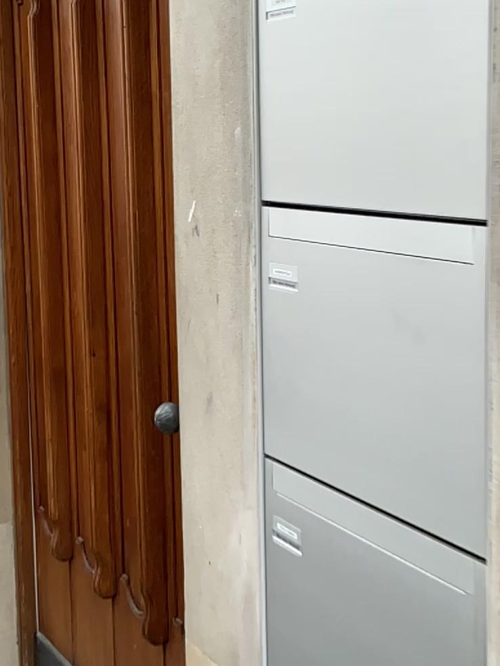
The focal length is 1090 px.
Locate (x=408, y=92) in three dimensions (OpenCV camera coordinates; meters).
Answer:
(0.16, -0.24, 1.07)

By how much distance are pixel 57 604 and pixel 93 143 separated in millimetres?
1241

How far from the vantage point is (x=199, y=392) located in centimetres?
148

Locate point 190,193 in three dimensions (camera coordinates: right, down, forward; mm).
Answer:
(-80, -185, 1432)

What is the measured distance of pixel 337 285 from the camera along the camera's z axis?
121 cm

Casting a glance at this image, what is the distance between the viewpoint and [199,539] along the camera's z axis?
5.02 feet

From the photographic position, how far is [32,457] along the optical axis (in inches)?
112

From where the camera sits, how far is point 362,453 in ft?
3.94

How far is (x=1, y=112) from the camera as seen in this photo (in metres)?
2.66

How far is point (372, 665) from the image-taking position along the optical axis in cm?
123

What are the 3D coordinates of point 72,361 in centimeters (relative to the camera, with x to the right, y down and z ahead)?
(-41, 7, 252)

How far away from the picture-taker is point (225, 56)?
134cm

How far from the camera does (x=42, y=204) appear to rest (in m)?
2.60
